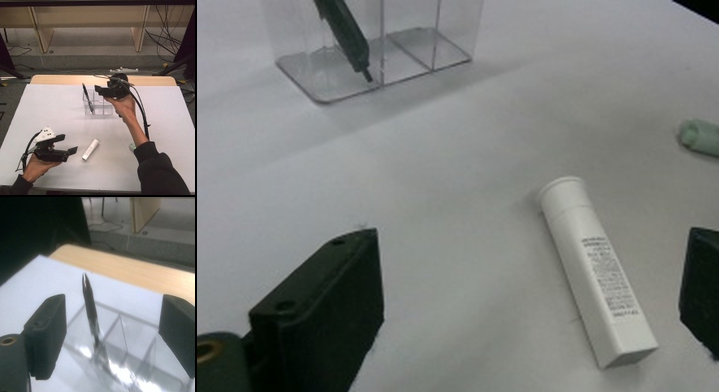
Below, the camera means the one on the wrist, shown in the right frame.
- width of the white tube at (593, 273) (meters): 0.024
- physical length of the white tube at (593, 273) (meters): 0.089
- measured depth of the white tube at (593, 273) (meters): 0.171
